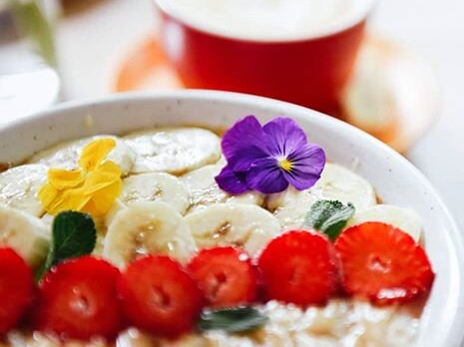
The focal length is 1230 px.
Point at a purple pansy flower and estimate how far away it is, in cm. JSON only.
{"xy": [268, 157], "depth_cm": 41.8}
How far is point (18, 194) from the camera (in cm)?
40.8
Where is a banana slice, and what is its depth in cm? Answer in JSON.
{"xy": [322, 189], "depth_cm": 42.0}
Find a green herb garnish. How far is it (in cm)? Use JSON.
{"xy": [70, 238], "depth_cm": 38.2}
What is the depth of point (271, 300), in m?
0.380
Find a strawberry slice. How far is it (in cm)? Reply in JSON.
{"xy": [382, 263], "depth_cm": 38.6}
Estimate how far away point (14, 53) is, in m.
0.552
